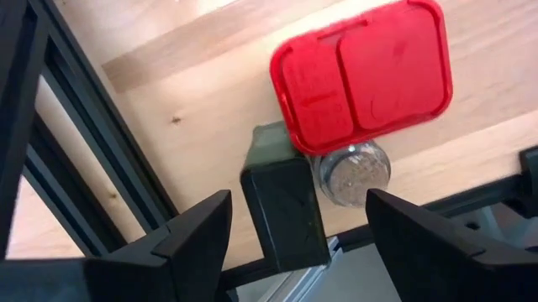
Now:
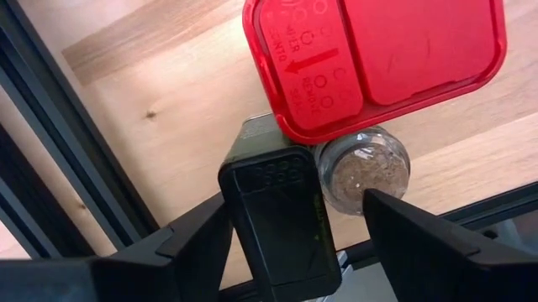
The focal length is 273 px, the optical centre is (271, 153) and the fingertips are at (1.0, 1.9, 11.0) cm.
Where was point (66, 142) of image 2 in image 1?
[106, 141]
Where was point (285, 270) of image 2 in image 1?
[287, 247]
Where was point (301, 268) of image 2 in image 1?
[299, 246]
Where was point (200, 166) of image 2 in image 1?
[216, 163]
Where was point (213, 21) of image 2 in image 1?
[232, 44]
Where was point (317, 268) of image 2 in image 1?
[310, 245]
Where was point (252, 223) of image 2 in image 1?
[264, 213]
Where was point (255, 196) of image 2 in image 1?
[267, 193]
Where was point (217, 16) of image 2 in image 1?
[236, 40]
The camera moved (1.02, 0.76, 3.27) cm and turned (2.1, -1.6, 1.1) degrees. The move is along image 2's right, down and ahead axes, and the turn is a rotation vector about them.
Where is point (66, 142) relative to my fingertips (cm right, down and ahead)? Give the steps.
Match in image 1: (106, 141)
Lens distortion: small
Corrected for the turn = (106, 141) rotated by (-2.1, 1.6, -1.1) degrees = (116, 154)
Disparity in x = 116 - 66 = 50 px
Pixels from centre = 116 - 271 = -155 px
Depth = (focal length × move right - pixels from centre × move ahead) / disparity = (273 × 1.02 - (-155) × 3.27) / 50 = (278.46 - (-506.85)) / 50 = 785.31 / 50 = 15.7 cm
Right of the camera = (x - centre x) × depth / focal length = (66 - 271) × 15.7 / 273 = -11.8 cm
Down from the camera = (y - centre y) × depth / focal length = (142 - 153) × 15.7 / 273 = -0.6 cm
From the fingertips = (right, down, depth) - fingertips = (-11.8, -0.6, 15.7) - (1.0, 1.9, 11.0) = (-12.8, -2.5, 4.7) cm
Is that point where the fingertips would close? no
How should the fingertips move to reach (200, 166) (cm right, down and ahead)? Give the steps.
Match in image 1: (216, 163)
Lens distortion: small
Corrected for the turn = (216, 163) rotated by (-2.1, 1.6, -1.1) degrees = (224, 174)
Disparity in x = 224 - 200 = 24 px
Pixels from centre = 224 - 271 = -47 px
Depth = (focal length × move right - pixels from centre × move ahead) / disparity = (273 × 1.02 - (-47) × 3.27) / 24 = (278.46 - (-153.69)) / 24 = 432.15 / 24 = 18.0 cm
Right of the camera = (x - centre x) × depth / focal length = (200 - 271) × 18.0 / 273 = -4.7 cm
Down from the camera = (y - centre y) × depth / focal length = (166 - 153) × 18.0 / 273 = 0.9 cm
From the fingertips = (right, down, depth) - fingertips = (-4.7, 0.9, 18.0) - (1.0, 1.9, 11.0) = (-5.7, -1.0, 7.0) cm
Is that point where the fingertips would close? no
